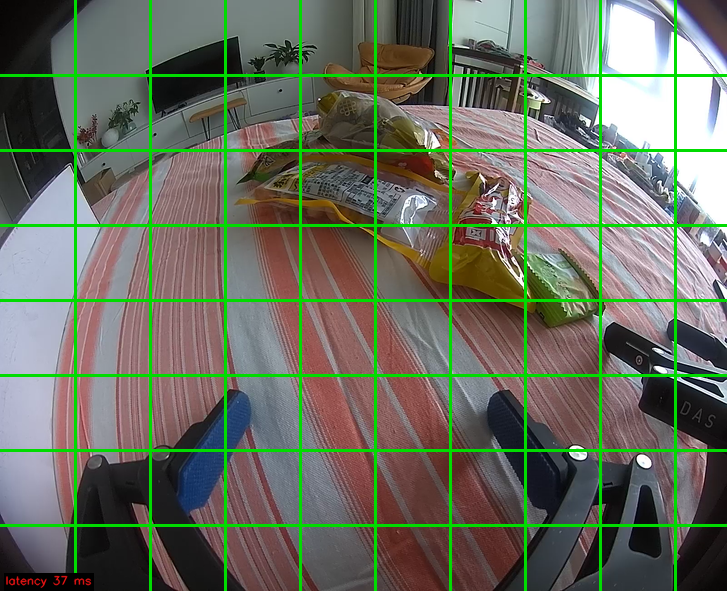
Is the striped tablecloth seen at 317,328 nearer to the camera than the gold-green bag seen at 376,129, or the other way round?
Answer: striped tablecloth
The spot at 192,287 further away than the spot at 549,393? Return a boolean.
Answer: true
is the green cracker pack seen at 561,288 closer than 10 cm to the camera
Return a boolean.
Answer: false
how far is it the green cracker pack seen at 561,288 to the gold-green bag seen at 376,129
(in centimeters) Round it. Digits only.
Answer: 16
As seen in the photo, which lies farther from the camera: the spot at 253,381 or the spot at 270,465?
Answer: spot at 253,381
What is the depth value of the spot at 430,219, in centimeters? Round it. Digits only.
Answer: 17
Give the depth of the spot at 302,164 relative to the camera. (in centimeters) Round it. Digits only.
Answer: 19
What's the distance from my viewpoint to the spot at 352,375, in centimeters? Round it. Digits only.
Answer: 12
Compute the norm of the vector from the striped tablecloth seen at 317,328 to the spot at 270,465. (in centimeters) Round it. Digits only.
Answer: 7
